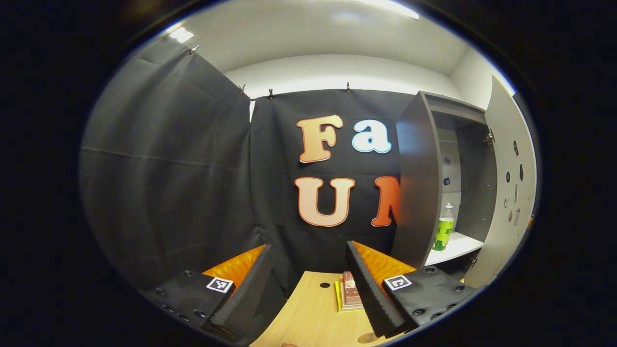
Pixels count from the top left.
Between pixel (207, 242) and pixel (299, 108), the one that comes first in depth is pixel (207, 242).
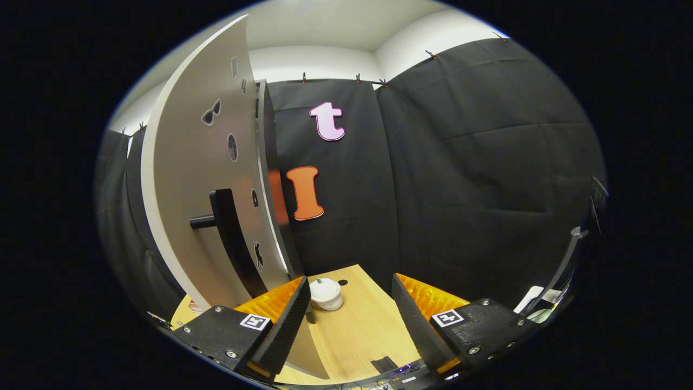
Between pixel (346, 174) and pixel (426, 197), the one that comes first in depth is pixel (426, 197).
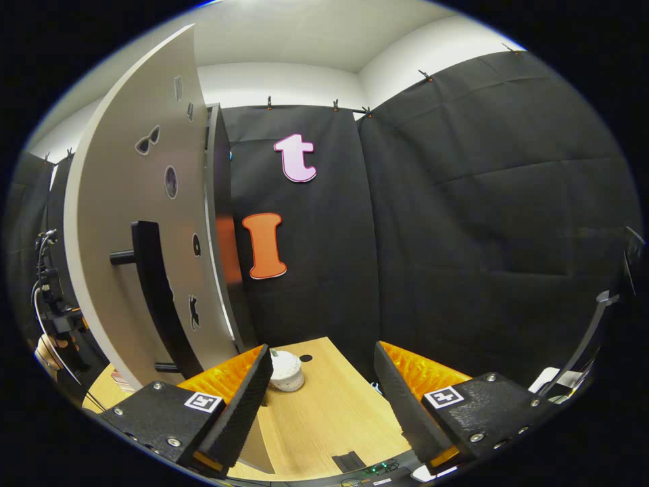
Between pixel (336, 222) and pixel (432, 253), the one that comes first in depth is pixel (432, 253).
